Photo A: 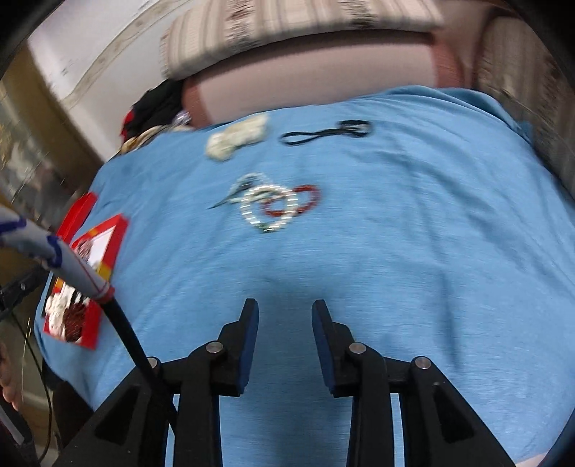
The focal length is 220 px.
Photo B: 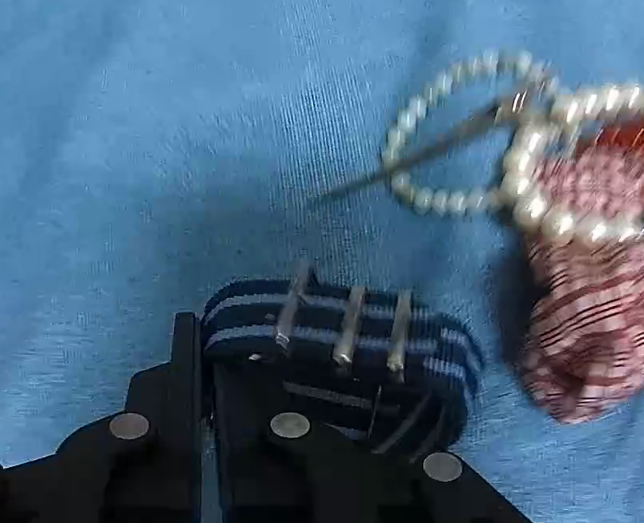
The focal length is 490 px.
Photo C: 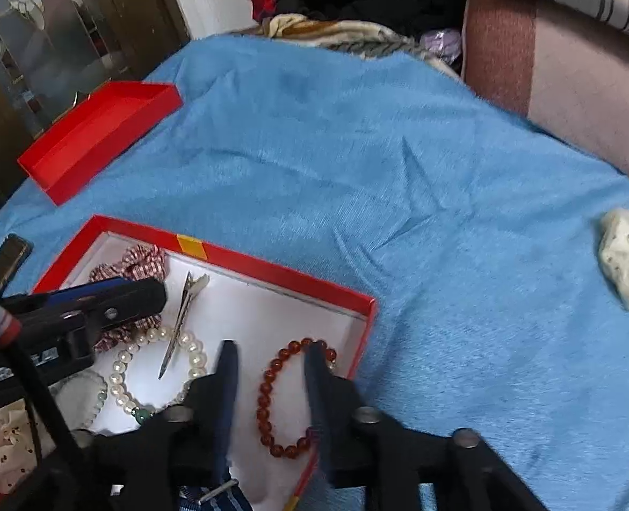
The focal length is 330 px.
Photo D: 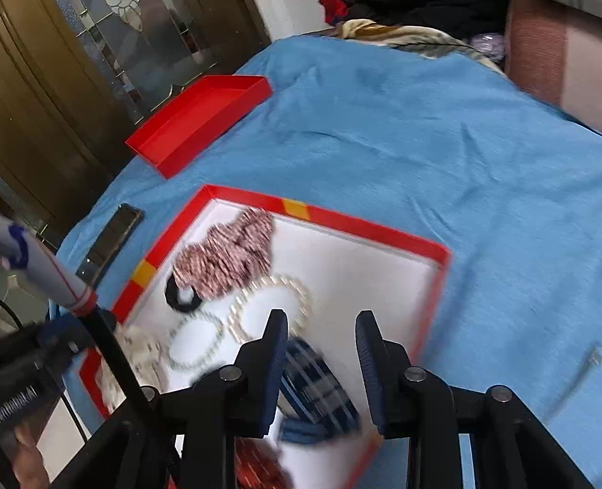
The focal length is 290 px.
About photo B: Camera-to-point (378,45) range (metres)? 0.168 m
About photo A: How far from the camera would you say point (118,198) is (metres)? 0.467 m
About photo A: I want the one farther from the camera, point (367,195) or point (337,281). Point (367,195)
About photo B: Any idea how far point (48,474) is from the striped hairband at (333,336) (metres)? 0.060 m
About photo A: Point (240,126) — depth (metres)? 0.361 m
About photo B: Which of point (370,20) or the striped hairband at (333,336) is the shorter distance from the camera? The striped hairband at (333,336)
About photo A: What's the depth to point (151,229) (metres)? 0.329 m
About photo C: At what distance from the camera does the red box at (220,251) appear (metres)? 0.220 m
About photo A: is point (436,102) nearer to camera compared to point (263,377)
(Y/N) N
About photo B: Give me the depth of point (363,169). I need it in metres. 0.154 m
